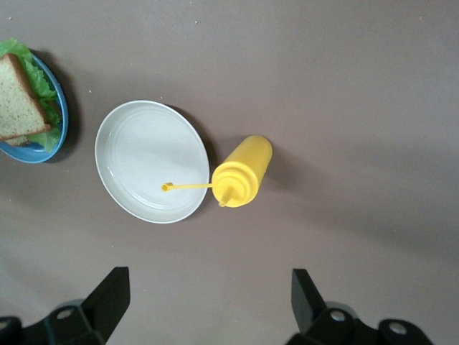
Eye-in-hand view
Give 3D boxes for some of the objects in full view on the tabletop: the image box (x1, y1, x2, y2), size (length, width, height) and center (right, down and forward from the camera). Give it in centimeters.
yellow squeeze bottle: [212, 135, 273, 208], [4.5, 4.1, 15.8], [2.3, -1.0, 32.7] cm
white plate: [95, 101, 209, 224], [19.2, 18.6, 2.2], [-12.4, -1.4, 44.4] cm

